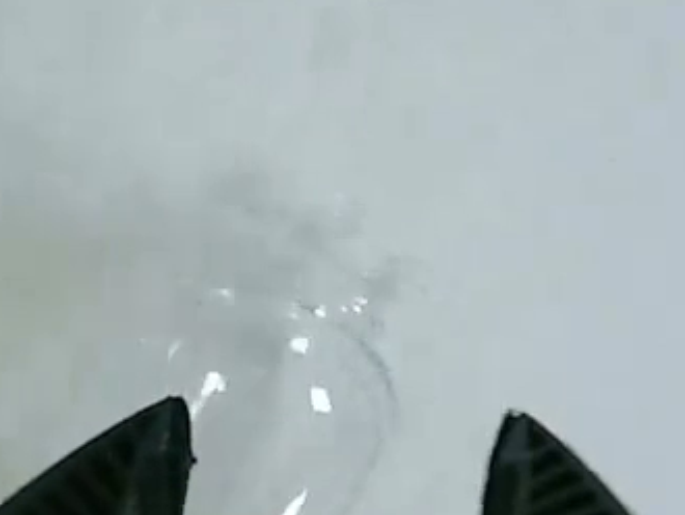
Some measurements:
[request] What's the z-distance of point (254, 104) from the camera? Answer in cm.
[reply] 19.4 cm.
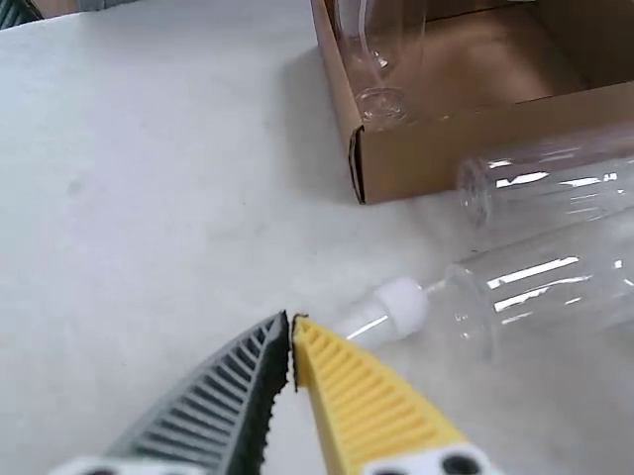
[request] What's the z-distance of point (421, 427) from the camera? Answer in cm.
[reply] 8.8 cm.
